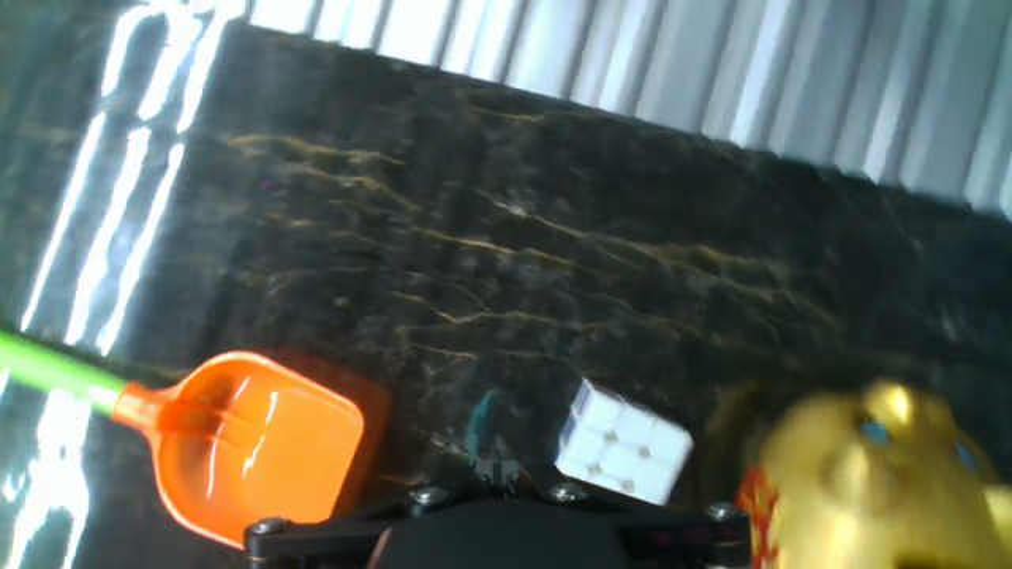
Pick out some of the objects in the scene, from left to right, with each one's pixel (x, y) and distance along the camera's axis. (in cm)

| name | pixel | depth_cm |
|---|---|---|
| orange toy shovel | [245, 438] | 42.1 |
| white puzzle cube | [609, 441] | 36.3 |
| golden figurine | [886, 476] | 30.3 |

